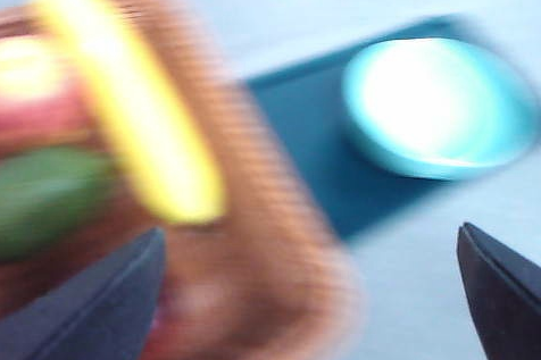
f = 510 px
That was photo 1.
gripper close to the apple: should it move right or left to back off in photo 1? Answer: Right.
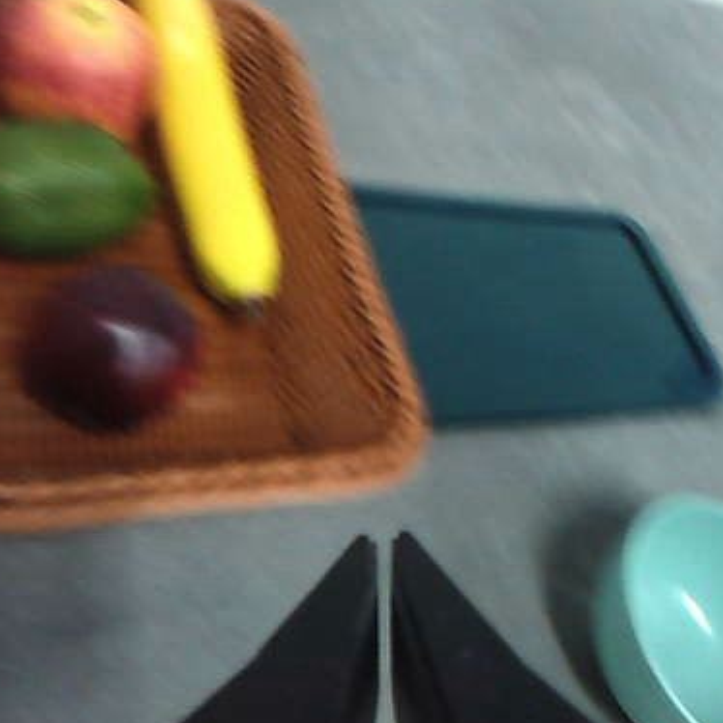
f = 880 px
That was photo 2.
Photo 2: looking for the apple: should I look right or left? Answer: Left.
